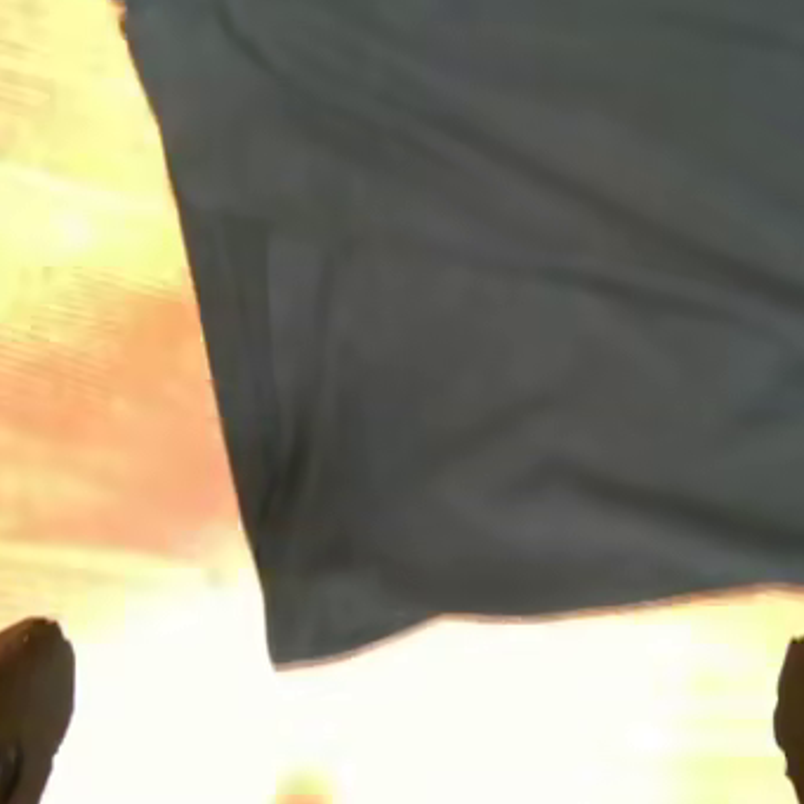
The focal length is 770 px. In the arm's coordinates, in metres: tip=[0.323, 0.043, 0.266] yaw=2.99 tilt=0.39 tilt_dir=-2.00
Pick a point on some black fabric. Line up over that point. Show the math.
Black fabric: pixel (680, 244)
Going straight down, the gripper lands at: (362, 412)
Offset right in the picture ≈ 0.155 m
Offset up in the picture ≈ 0.083 m
Picture right, in the arm's axes = (cos(yaw), sin(yaw)) = (cos(2.99), sin(2.99)) = (-0.989, 0.151)
Picture up, in the arm's axes = (-sin(yaw), cos(yaw)) = (-0.151, -0.989)
Move = offset right × picture right + offset up × picture up = 0.155 × (-0.989, 0.151) + 0.083 × (-0.151, -0.989) = (-0.166, -0.059) m
New position = tip + move = (0.323, 0.043) + (-0.166, -0.059) = (0.157, -0.016) m
Distance to move = √((-0.166)² + (-0.059)²) = 0.176 m
Lined up before moving (within 0.02 m)? 0.176 ≥ 0.02, so no
